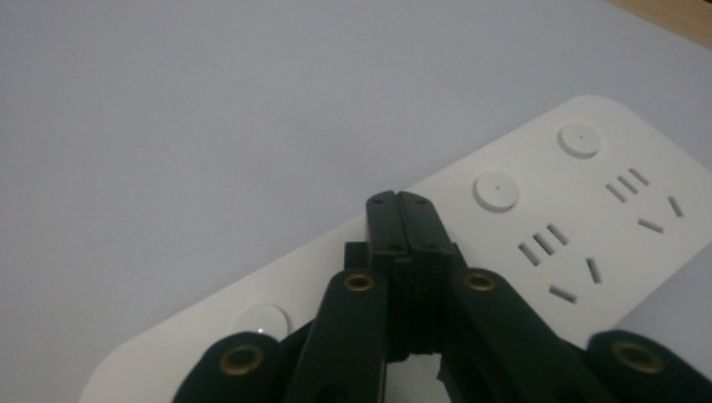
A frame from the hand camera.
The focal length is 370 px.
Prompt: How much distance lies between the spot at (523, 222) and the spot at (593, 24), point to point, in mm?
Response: 178 mm

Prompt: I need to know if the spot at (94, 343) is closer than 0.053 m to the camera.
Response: no

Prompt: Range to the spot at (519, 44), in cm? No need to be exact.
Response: 20 cm

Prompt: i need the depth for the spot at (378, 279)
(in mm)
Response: 71 mm

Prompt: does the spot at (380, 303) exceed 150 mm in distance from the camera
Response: no

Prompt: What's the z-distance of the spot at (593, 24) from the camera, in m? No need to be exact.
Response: 0.21 m

